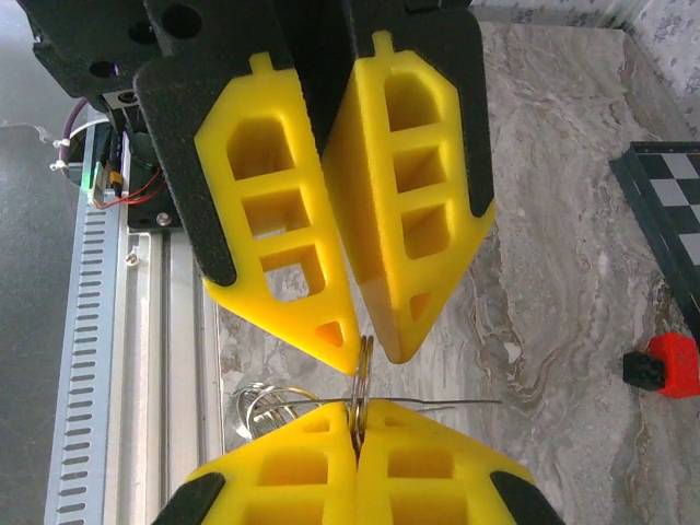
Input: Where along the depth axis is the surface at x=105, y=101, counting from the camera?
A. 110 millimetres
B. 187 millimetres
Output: A
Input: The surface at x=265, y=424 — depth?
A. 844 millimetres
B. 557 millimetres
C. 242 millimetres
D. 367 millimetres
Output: D
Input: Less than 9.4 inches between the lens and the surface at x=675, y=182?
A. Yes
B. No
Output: B
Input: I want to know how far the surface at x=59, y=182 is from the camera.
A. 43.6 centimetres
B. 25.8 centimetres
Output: A
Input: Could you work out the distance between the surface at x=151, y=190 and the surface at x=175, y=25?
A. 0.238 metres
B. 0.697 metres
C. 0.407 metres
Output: C
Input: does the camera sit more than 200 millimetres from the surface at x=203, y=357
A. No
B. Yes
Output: B
